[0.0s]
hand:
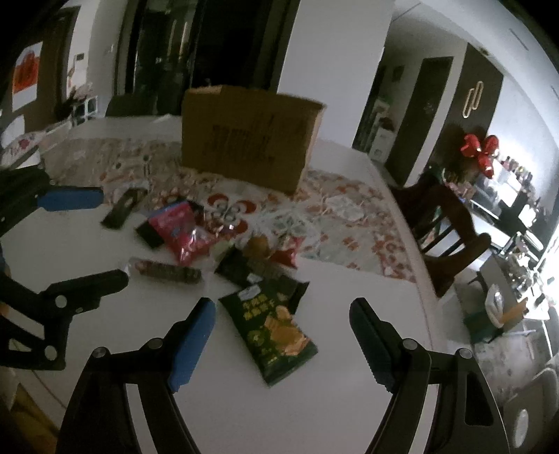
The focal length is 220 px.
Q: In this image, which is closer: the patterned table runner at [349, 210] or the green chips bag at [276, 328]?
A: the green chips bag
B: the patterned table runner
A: A
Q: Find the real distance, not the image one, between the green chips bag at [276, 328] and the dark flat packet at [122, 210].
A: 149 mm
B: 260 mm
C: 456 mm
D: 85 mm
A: B
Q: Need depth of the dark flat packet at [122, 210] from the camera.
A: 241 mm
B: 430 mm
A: A
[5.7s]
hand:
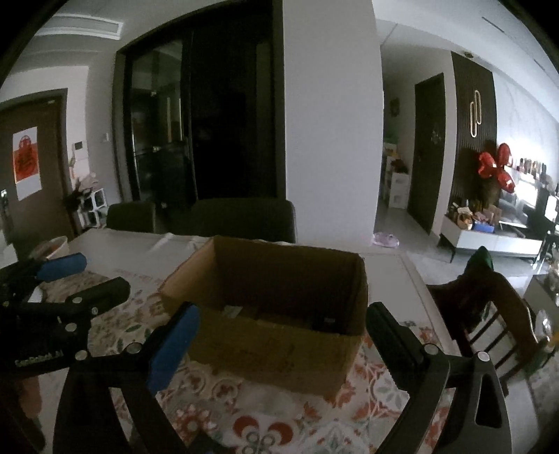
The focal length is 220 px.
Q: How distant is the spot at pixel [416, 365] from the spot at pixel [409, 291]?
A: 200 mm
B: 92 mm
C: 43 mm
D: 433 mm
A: D
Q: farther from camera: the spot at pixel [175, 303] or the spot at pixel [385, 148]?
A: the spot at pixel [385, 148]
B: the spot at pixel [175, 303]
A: A
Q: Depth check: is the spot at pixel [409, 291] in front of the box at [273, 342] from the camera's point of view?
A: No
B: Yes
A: A
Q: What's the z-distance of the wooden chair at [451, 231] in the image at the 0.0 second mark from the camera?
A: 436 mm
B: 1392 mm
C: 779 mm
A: A
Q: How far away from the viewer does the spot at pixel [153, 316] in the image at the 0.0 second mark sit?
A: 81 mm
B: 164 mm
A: B
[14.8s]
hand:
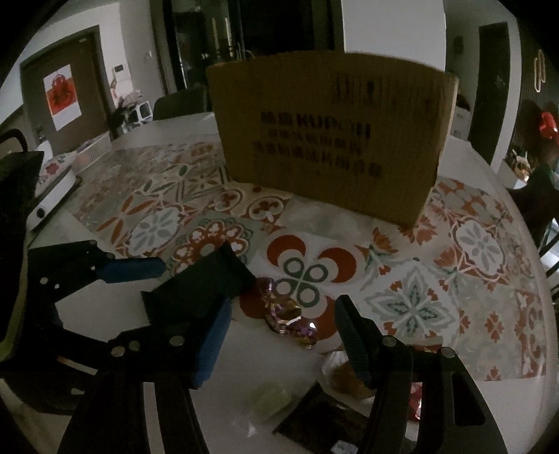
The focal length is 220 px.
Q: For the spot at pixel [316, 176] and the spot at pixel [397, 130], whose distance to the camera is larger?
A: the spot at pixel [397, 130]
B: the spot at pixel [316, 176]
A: B
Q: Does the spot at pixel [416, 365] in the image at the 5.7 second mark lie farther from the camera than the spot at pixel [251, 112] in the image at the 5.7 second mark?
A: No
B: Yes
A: A
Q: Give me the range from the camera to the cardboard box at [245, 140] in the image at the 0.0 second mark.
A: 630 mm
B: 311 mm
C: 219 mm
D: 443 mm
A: B
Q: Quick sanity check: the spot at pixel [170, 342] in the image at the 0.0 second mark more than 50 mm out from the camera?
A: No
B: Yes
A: B
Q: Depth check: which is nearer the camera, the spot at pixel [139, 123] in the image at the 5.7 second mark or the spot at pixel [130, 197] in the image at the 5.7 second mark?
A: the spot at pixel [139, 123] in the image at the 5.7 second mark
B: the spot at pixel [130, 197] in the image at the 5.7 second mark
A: A
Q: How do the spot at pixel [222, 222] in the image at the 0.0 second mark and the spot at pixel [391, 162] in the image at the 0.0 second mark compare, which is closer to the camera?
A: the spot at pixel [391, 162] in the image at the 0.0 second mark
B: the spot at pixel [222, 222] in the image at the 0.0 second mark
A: B
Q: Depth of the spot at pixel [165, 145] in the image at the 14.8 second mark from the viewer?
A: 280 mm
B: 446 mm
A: B
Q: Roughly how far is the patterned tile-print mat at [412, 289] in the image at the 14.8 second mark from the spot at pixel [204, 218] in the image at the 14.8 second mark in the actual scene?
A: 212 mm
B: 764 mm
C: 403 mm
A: A
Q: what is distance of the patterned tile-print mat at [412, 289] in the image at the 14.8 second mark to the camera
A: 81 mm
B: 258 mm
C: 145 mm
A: C
